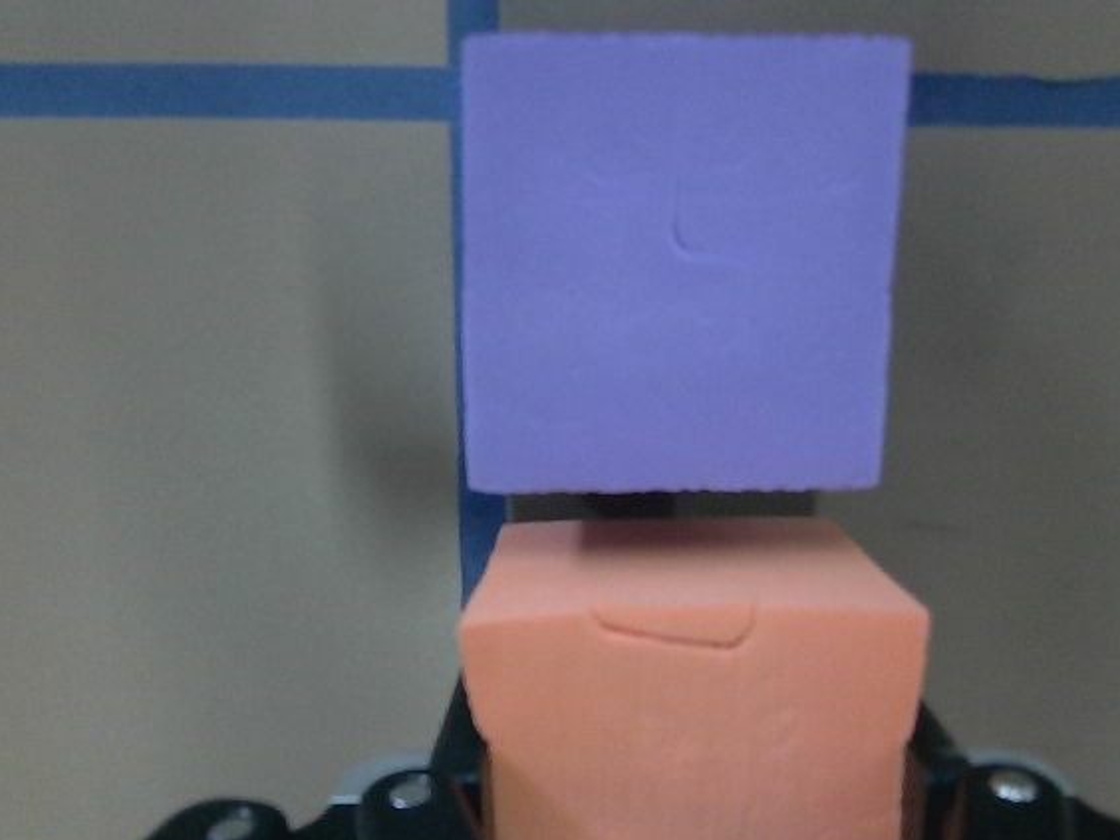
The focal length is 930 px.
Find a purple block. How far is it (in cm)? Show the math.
Position in the image: (680, 213)
Edges: (465, 262), (892, 266)
Size in pixels = sqrt((892 - 465)**2 + (266 - 262)**2) = 427 px
Actual size ~ 5.9 cm
Distance = focal length * actual size / size in pixels = 930 * 5.9 / 427 = 12.9 cm
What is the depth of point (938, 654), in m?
0.206
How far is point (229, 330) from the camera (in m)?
0.188
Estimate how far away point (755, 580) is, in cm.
13.2
